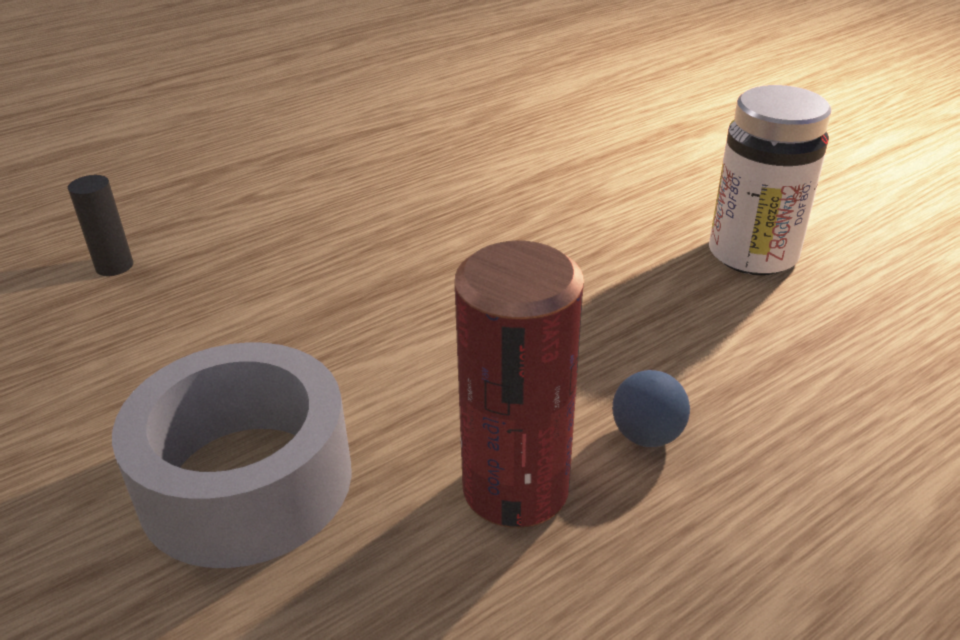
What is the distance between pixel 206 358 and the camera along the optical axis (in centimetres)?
45.4

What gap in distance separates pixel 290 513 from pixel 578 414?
0.549ft

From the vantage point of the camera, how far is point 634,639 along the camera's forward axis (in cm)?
37.7

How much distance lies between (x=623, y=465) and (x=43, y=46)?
820 millimetres

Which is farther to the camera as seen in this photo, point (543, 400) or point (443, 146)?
point (443, 146)

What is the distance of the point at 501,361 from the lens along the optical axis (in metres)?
0.36

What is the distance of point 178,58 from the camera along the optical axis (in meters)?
0.92

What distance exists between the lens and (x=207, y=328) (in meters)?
0.55

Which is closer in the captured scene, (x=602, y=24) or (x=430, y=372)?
(x=430, y=372)

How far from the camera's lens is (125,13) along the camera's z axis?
3.377 ft

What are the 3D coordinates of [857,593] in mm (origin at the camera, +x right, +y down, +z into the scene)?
(168, 122, 393)

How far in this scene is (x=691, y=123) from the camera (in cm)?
77.5

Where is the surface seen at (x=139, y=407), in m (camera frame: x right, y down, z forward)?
(-0.164, 0.042, 0.426)

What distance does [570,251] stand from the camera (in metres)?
0.62

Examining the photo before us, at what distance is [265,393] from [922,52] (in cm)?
77.5

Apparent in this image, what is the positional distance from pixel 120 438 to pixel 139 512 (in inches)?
1.40

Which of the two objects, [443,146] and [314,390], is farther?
[443,146]

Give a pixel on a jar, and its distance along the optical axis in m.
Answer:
[769, 178], 0.540 m
